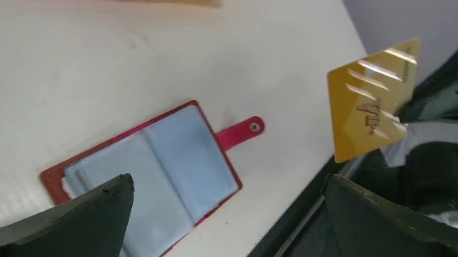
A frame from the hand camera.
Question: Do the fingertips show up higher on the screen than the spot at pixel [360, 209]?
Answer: Yes.

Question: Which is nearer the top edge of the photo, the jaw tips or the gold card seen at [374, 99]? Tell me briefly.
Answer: The gold card seen at [374, 99] is nearer the top of the photo than the jaw tips.

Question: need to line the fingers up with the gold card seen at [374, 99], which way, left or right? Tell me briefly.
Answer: Right, no doubt.

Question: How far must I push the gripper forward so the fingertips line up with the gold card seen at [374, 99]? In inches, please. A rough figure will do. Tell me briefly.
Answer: Around 3 inches to go.

